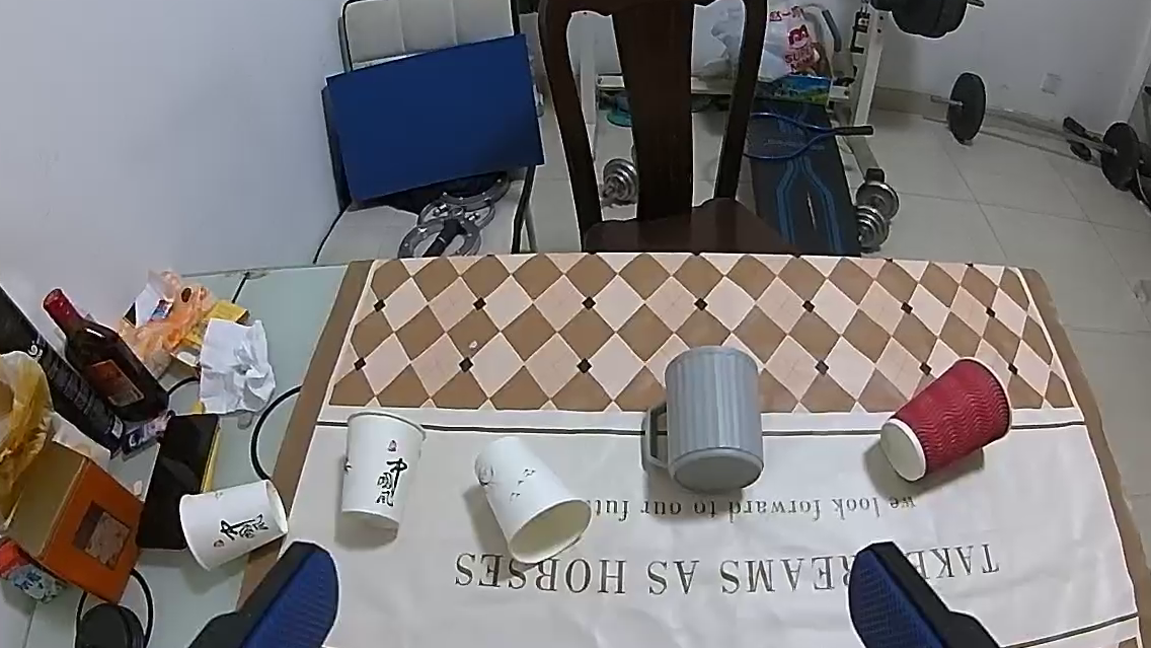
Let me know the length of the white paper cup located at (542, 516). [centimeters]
10 cm.
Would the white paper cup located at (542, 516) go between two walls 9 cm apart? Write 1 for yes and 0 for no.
1
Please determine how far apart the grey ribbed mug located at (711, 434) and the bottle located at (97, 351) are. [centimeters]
63 cm.
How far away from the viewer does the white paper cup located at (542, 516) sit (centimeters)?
48 cm.
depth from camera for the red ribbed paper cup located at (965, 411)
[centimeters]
48 cm.
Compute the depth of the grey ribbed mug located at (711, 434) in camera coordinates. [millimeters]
481 mm.
